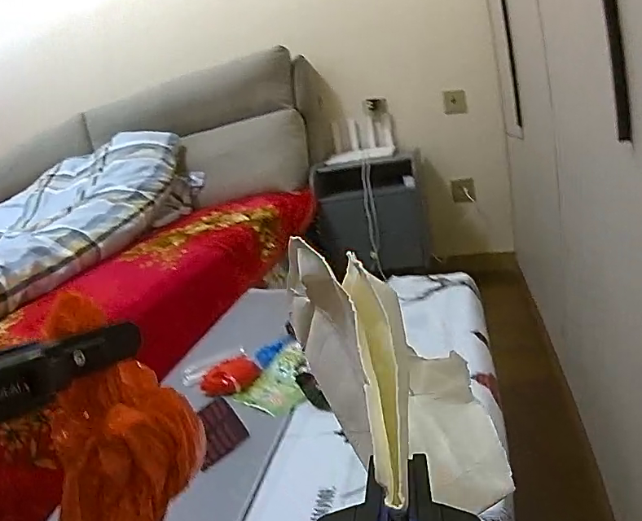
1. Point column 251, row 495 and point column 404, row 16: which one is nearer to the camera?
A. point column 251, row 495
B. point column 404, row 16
A. point column 251, row 495
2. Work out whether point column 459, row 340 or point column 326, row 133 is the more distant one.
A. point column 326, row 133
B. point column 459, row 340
A. point column 326, row 133
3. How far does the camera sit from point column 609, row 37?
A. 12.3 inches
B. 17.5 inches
B. 17.5 inches
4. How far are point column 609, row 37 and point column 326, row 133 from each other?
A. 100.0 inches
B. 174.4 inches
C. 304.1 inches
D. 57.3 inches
D. 57.3 inches
